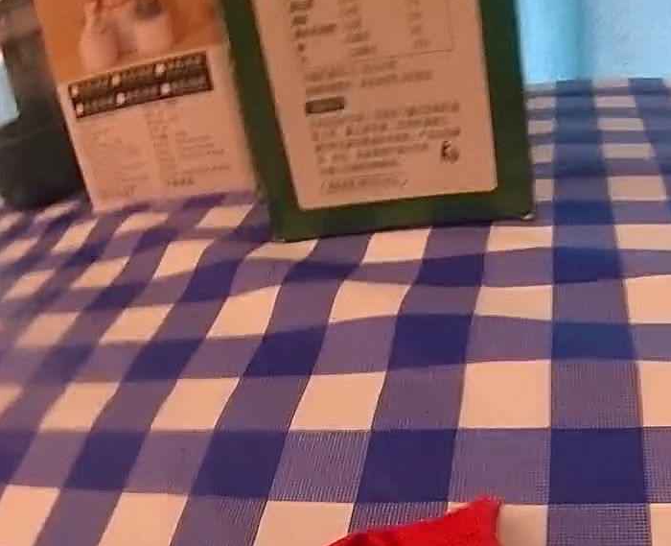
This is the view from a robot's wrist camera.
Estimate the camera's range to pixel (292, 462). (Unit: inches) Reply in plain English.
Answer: Pixel (292, 462) sits 8.6 inches from the camera.
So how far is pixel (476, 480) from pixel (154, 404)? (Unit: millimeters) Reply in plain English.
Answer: A string stretched from pixel (476, 480) to pixel (154, 404) would measure 130 millimeters.
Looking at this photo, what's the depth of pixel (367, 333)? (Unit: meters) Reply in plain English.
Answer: Seen from the camera, pixel (367, 333) lies at a depth of 0.267 meters.
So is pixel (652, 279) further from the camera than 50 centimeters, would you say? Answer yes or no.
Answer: No
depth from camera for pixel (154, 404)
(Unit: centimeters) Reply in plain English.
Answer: From the viewpoint of this photo, pixel (154, 404) is 26.4 centimeters away.
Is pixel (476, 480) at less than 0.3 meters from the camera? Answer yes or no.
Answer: Yes
